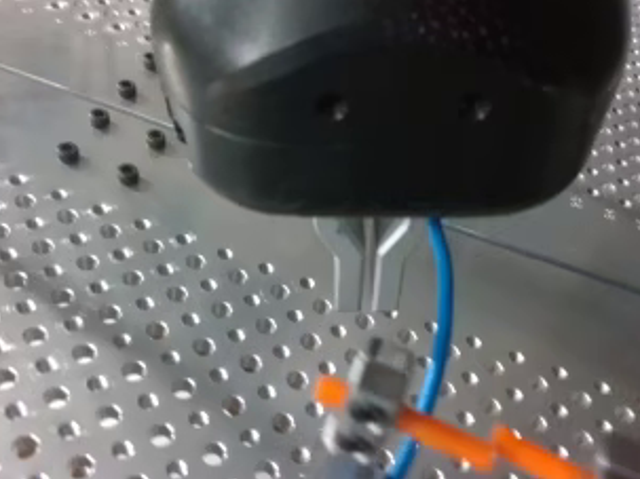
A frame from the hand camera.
(1) Which one is closer to the lens, point <83, 467> or point <495, 391>, in this image?
Solution: point <83, 467>
(2) Which one is closer to the lens, point <520, 397> or point <638, 62>, in this image?
Solution: point <520, 397>
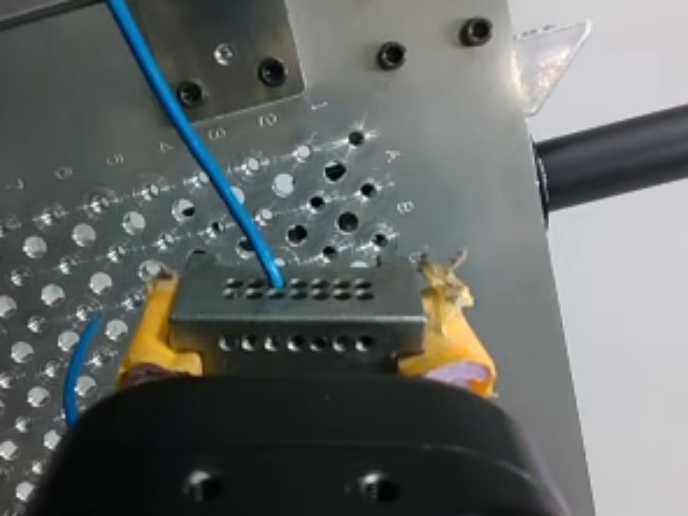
(3) Which one is closer to the lens, point <668, 496> or point <326, 82>, in this image?
Solution: point <326, 82>
(4) Which one is closer to the lens, point <624, 340> or point <205, 510>, in this image?
Solution: point <205, 510>
